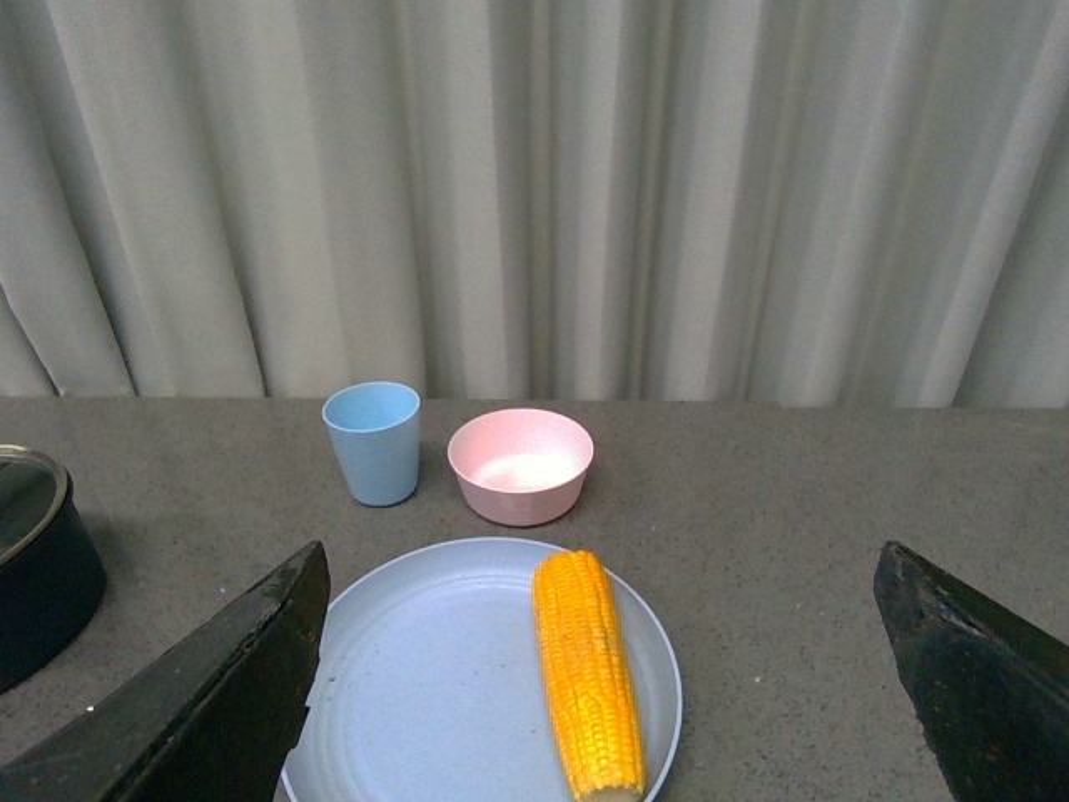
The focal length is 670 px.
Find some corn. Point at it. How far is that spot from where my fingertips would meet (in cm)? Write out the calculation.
Where the fingertips would meet: pixel (587, 559), depth ≈ 10.0 cm
Corn: pixel (580, 639), depth ≈ 36.7 cm
Ahead = object depth - fingertip depth = 36.7 - 10.0 = 26.7 cm
Right of the fingertips ≈ 1.7 cm
Down from the fingertips ≈ 10.4 cm
Total distance = sqrt(ahead^2 + right^2 + down^2) = sqrt(26.7^2 + 1.7^2 + 10.4^2) = 28.7 cm
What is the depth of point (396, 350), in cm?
69.1
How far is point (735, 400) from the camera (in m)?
0.733
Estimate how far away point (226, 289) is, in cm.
65.5
